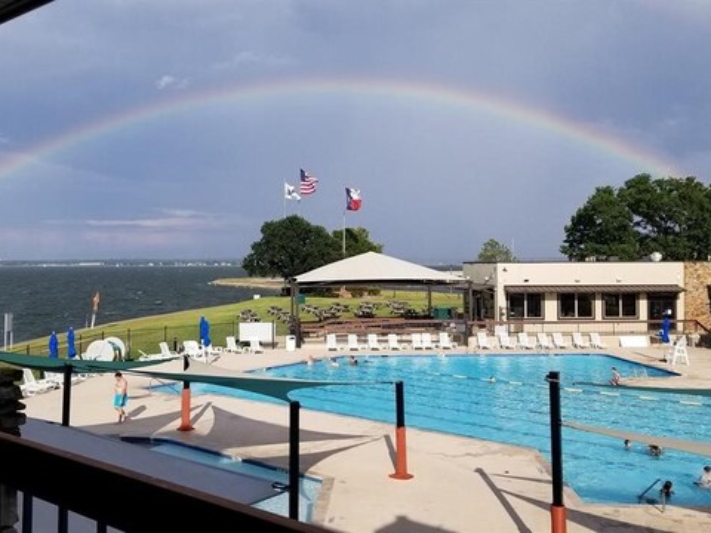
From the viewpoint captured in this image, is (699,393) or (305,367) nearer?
(699,393)

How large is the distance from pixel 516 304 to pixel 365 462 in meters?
23.1

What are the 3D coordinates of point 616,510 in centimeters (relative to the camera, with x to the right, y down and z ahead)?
(369, 345, 960)

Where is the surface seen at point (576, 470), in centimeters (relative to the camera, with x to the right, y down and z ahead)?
(436, 402, 1333)

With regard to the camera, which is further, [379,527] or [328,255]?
[328,255]

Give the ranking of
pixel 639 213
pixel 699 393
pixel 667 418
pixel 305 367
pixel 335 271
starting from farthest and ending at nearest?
pixel 639 213
pixel 335 271
pixel 305 367
pixel 667 418
pixel 699 393

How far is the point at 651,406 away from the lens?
1898 cm

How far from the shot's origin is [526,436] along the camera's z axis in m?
15.9

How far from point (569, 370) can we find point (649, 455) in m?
10.5

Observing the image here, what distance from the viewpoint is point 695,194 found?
6396cm

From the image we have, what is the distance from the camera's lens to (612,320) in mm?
33321

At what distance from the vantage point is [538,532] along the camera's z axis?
339 inches

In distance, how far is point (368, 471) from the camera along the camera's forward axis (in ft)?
36.7

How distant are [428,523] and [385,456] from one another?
3238mm

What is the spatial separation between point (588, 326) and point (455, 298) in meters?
36.9

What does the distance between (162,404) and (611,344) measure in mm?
20599

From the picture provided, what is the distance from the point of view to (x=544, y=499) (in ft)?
32.6

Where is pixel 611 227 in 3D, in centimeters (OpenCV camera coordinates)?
(2465, -380, 6555)

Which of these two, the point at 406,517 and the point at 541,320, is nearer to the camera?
the point at 406,517

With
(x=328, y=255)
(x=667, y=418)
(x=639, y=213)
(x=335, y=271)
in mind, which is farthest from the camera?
(x=328, y=255)

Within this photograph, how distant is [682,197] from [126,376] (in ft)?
192

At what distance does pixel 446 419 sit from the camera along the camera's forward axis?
17608 millimetres

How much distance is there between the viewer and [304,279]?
28130 mm
